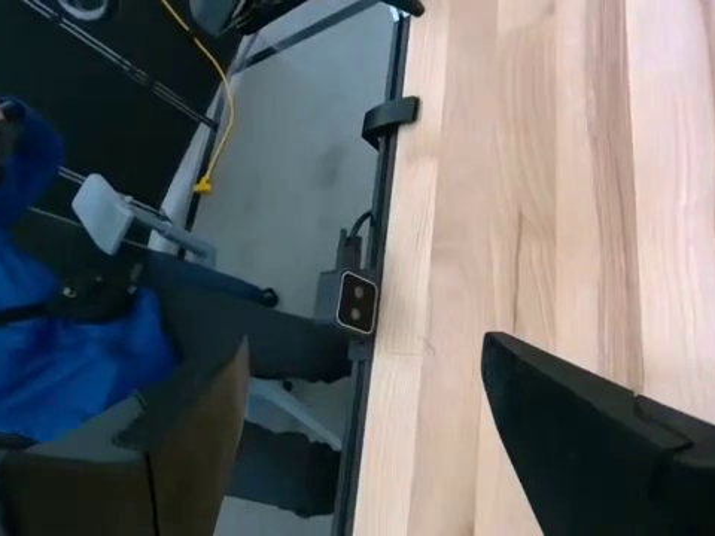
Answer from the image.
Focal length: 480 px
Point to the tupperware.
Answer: Tupperware not found.
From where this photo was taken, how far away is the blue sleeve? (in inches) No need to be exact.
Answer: ~29 in.
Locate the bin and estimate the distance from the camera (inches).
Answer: No bin visible.
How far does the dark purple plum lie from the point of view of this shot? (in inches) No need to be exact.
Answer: Not in this picture.
